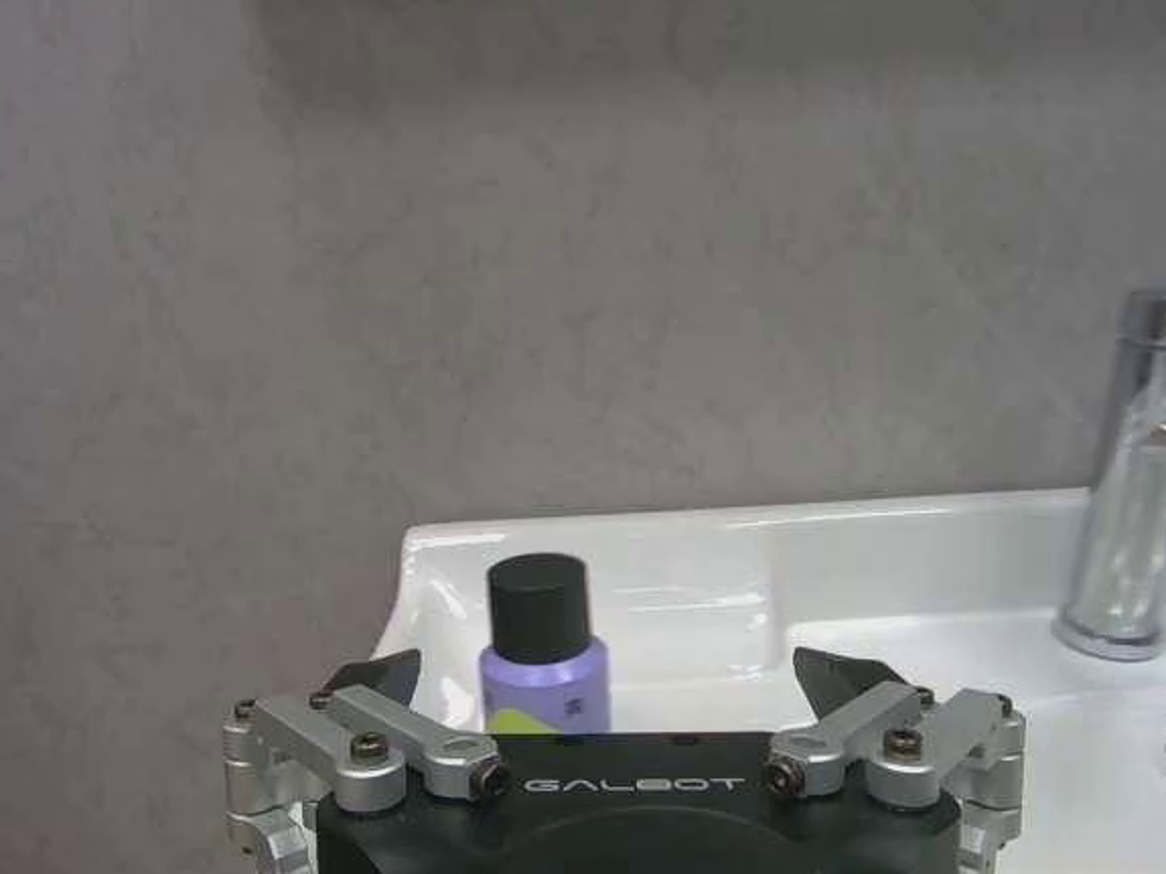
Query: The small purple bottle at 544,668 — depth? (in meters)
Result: I'd say 0.258 meters.
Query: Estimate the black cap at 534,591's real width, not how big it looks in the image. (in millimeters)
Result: Best guess: 31 millimeters.
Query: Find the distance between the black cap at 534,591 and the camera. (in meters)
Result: Roughly 0.254 meters.
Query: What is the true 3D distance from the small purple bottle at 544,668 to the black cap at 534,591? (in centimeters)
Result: That's roughly 2.6 centimeters.
